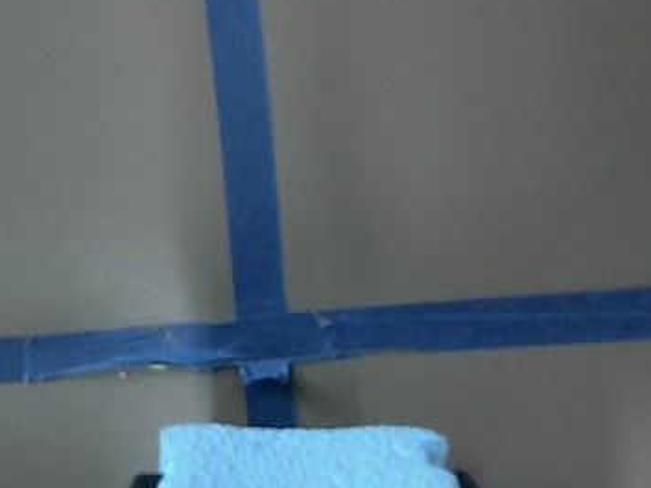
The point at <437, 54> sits 155 millimetres from the camera.
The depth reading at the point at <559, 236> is 160 millimetres.
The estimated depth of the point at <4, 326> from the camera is 171 millimetres.
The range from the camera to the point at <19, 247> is 167 millimetres.
